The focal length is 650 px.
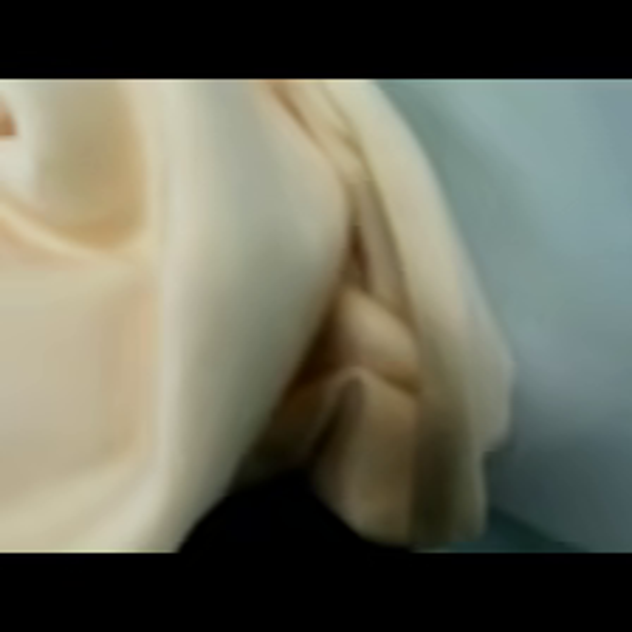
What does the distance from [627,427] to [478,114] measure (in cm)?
5.1

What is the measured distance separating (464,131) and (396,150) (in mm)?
13

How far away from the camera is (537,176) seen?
90 mm

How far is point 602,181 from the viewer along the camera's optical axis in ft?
0.286

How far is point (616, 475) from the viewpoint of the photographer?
10.1cm

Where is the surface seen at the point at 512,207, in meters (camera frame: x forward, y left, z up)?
(0.094, -0.034, 0.021)

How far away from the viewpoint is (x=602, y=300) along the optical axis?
0.090m

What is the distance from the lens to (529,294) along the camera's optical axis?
97 millimetres

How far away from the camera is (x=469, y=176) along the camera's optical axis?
9.8 centimetres

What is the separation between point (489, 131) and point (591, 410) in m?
0.045

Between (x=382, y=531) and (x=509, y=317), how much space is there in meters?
0.049

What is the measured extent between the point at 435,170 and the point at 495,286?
21 millimetres

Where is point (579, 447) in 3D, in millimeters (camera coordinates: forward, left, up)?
(104, -49, -15)

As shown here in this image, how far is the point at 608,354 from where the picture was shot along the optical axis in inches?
3.66

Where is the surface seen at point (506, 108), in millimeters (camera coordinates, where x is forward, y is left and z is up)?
(90, -32, 34)

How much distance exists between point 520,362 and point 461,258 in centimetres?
2.0

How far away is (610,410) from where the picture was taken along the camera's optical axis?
0.098 metres

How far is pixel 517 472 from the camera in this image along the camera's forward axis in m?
0.114
